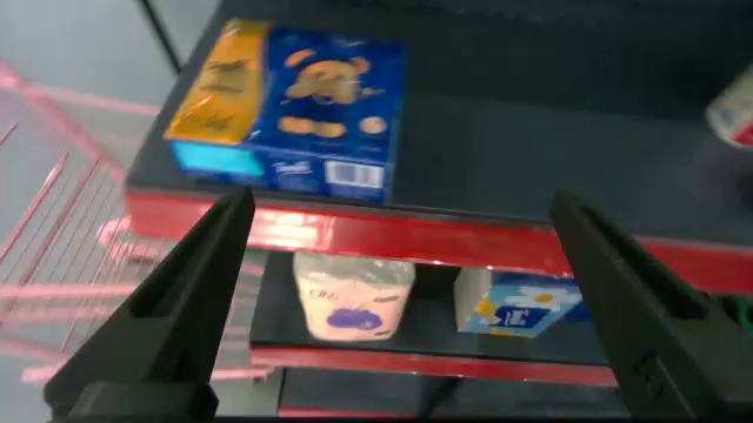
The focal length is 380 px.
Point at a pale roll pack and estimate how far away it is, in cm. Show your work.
Pixel: (352, 299)
Edges: (299, 295), (404, 304)
Span in pixels = √((404 − 299)² + (304 − 295)²) = 105 px
Real span ≈ 16.0 cm
Depth = focal length × real span / span in pixels = 380 × 16.0 / 105 = 57.9 cm
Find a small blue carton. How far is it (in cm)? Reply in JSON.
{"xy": [517, 302], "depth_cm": 58.1}
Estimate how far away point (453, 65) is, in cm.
41.2
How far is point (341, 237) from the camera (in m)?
0.327
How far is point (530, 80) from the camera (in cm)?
40.6
